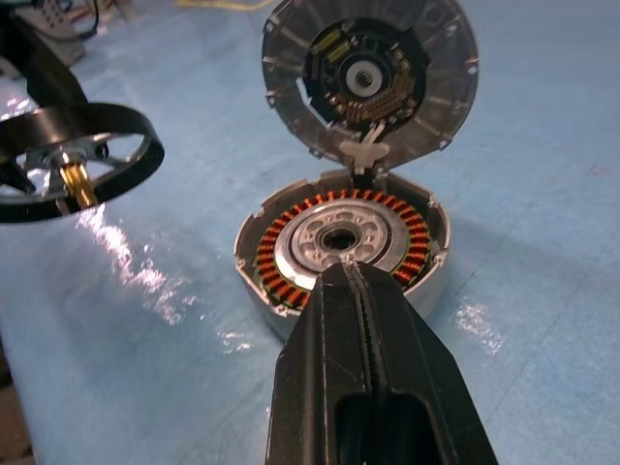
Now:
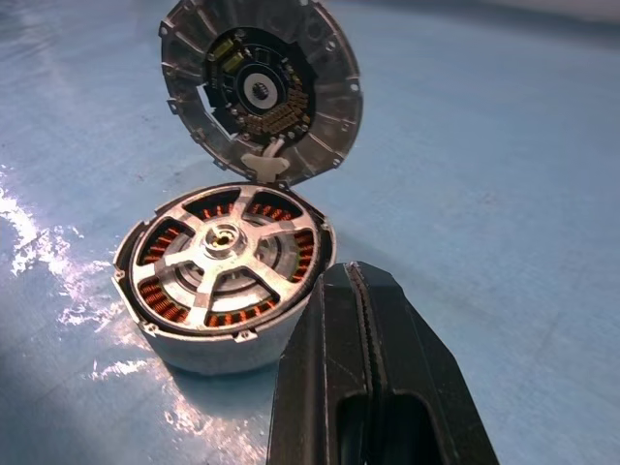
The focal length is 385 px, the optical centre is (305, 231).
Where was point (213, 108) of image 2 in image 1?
[310, 99]
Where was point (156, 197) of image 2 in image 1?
[249, 191]
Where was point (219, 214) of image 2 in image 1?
[320, 202]
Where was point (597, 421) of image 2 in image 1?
out of view
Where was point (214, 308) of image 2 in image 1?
hidden
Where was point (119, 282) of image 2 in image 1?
[241, 270]
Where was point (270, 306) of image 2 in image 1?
hidden
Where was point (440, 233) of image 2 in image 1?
[546, 210]
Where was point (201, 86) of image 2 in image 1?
[300, 79]
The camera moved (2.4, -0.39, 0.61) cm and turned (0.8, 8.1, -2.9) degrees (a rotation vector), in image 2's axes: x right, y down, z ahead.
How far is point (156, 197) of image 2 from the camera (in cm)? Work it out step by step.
In image 1: (249, 191)
Lens distortion: small
Without the rotation = (249, 191) rotated by (-0.8, -8.1, 2.9) degrees = (194, 191)
Shift in x = 194 - 156 = 38 px
Pixels from centre = 194 - 305 = -111 px
Depth = (focal length * move right - pixels from centre * move ahead) / shift = (385 * 2.4 - (-111) * 0.61) / 38 = (924 - (-67.71)) / 38 = 991.71 / 38 = 26.1 cm
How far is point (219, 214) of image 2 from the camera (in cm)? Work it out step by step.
In image 1: (320, 202)
Lens distortion: small
Without the rotation = (320, 202) rotated by (-0.8, -8.1, 2.9) degrees = (267, 207)
Shift in x = 267 - 219 = 48 px
Pixels from centre = 267 - 305 = -38 px
Depth = (focal length * move right - pixels from centre * move ahead) / shift = (385 * 2.4 - (-38) * 0.61) / 48 = (924 - (-23.18)) / 48 = 947.18 / 48 = 19.7 cm
